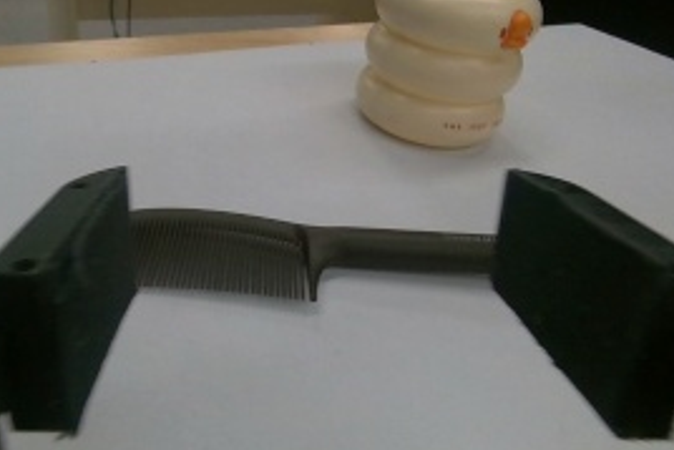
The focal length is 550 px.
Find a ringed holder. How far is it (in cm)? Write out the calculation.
Location: (446, 51)
Edges: (368, 37), (519, 75)
Apparent span = sqrt((519 - 368)**2 + (75 - 37)**2) = 156 px
Real span ~ 9.8 cm
Distance from the camera = focal length * real span / apparent span = 550 * 9.8 / 156 = 34.6 cm
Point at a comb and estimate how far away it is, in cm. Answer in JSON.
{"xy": [267, 250], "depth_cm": 25.0}
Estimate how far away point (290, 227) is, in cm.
26.1
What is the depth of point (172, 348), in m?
0.210
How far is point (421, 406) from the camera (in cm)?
20.1
